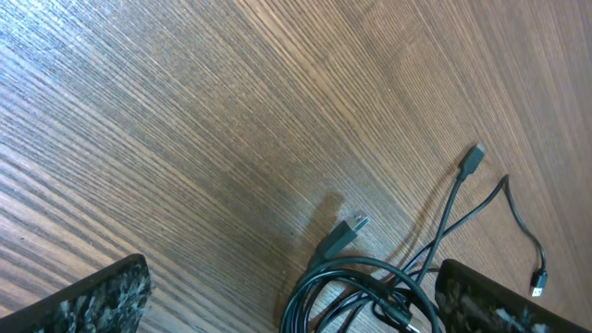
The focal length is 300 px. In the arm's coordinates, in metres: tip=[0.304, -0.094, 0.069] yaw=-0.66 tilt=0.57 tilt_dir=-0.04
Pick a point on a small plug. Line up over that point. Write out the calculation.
Small plug: at (539, 277)
Where the gripper would land: (226, 209)
Offset right in the picture: about 0.368 m
Offset up in the picture: about -0.128 m
Picture right, in the arm's axes = (cos(yaw), sin(yaw)) = (cos(-0.66), sin(-0.66)) = (0.790, -0.613)
Picture up, in the arm's axes = (-sin(yaw), cos(yaw)) = (0.613, 0.790)
Move = offset right * picture right + offset up * picture up = 0.368 * (0.790, -0.613) + (-0.128) * (0.613, 0.790) = (0.212, -0.327) m
New position = tip + move = (0.304, -0.094) + (0.212, -0.327) = (0.516, -0.421) m
Length of the move = sqrt(0.212^2 + (-0.327)^2) = 0.390 m
Already lined up (within 0.02 m)? 0.390 >= 0.02, so no
